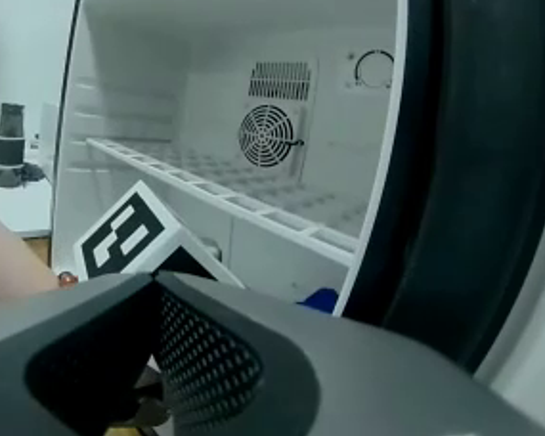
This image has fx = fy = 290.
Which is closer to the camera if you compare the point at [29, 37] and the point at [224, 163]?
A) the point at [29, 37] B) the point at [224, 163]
B
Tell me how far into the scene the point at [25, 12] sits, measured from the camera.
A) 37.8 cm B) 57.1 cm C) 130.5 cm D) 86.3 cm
D
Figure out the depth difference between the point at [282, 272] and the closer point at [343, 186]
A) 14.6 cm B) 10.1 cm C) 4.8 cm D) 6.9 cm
D
